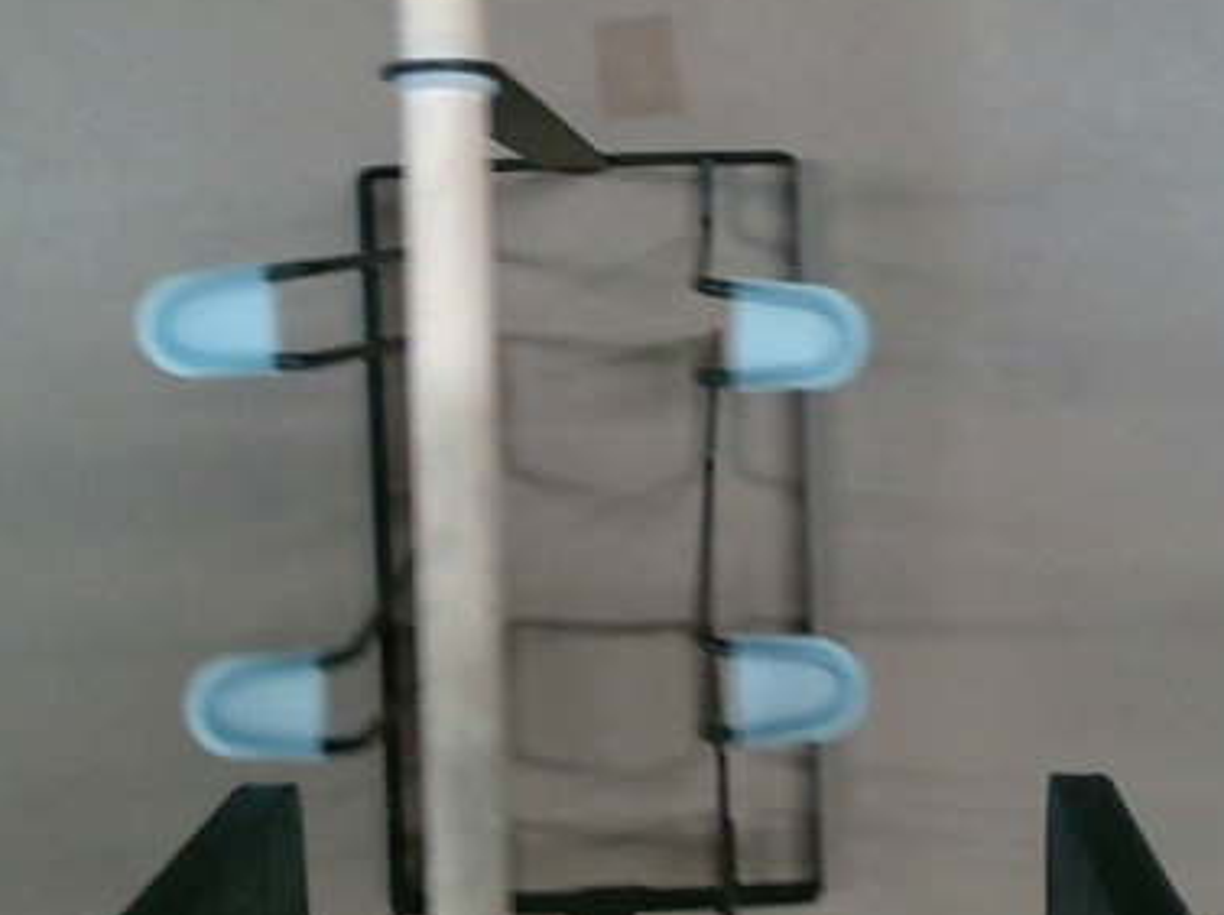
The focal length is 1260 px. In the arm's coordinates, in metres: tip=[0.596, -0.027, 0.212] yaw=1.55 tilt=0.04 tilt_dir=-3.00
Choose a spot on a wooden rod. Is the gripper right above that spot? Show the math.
Wooden rod: pixel (452, 511)
Spot straight below the gripper: (733, 499)
Gap right in the image: about -0.041 m
Gap up in the image: about 0.030 m
Image right, in the arm's axes = (cos(yaw), sin(yaw)) = (cos(1.55), sin(1.55)) = (0.021, 1.000)
Image up, in the arm's axes = (-sin(yaw), cos(yaw)) = (-1.000, 0.021)
Move = gap right * image right + gap up * image up = -0.041 * (0.021, 1.000) + 0.030 * (-1.000, 0.021) = (-0.031, -0.040) m
Goal = tip + move = (0.596, -0.027) + (-0.031, -0.040) = (0.565, -0.067) m
Length of the move = sqrt((-0.031)^2 + (-0.040)^2) = 0.051 m
Lined up (within 0.02 m)? 0.051 >= 0.02, so no
